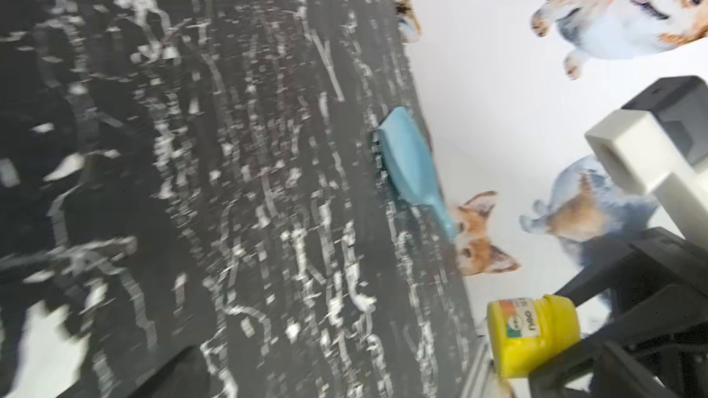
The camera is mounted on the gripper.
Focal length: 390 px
**Question:** lateral delta fingertips to the paint jar near [533, 328]
Answer in centimetres. Number only. Use signs: + is right.
**Answer:** 6.1

**Question:** How much approach distance remains between the fingertips and the paint jar near [533, 328], in centimetres? Number only.
**Answer:** 6.4

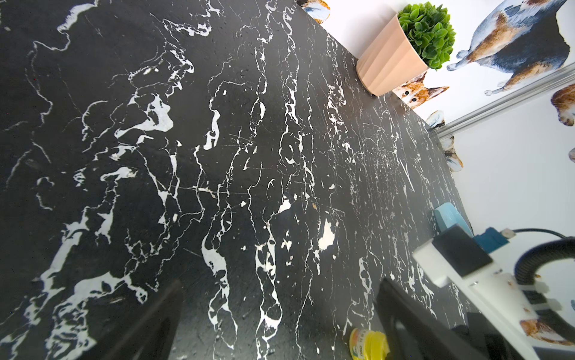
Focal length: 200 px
**Question:** lateral delta fingertips to the paint jar near [368, 343]
Answer in centimetres. Number only. Use signs: + is right.
**Answer:** 9.6

**Question:** How much approach distance remains between the fingertips and the paint jar near [368, 343], in centimetres? Number only.
**Answer:** 5.6

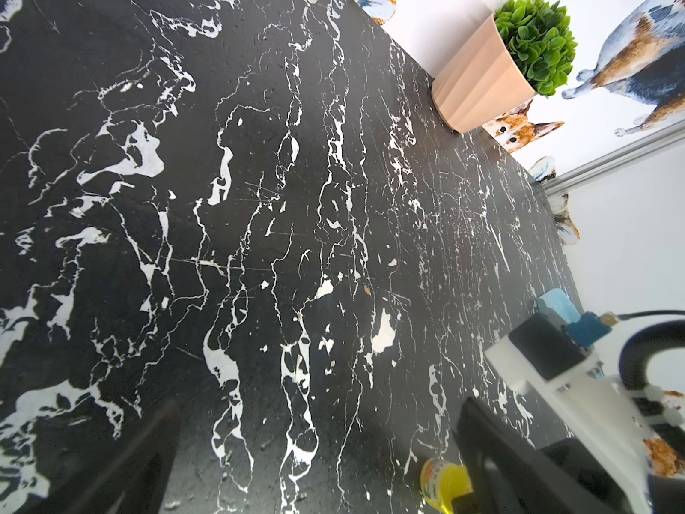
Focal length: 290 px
**Question:** lateral delta fingertips to the paint jar near [445, 479]
Answer in centimetres. Number only. Positive means right.
**Answer:** 9.7

**Question:** How much approach distance remains between the fingertips and the paint jar near [445, 479], in centimetres? Number only.
**Answer:** 6.2

